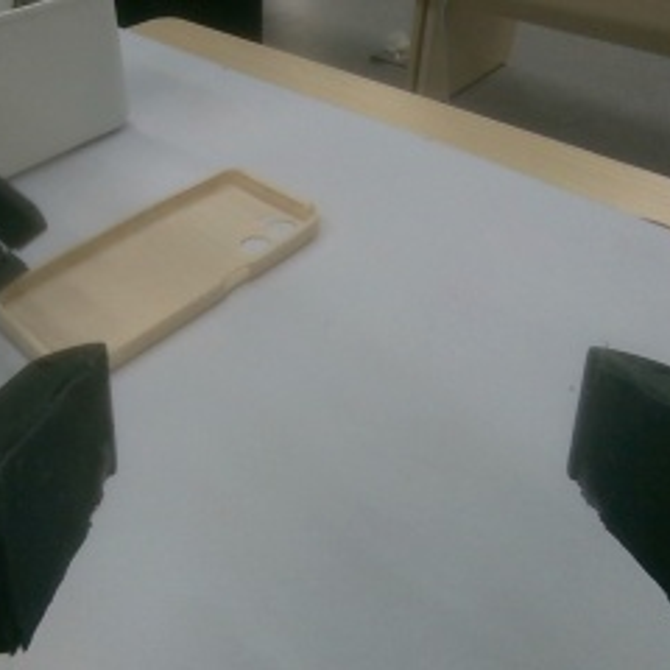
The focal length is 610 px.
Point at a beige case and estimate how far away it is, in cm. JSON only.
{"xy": [132, 283], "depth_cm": 31.7}
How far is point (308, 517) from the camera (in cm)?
22.4
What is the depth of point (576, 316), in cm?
29.6
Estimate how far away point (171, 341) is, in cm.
28.7
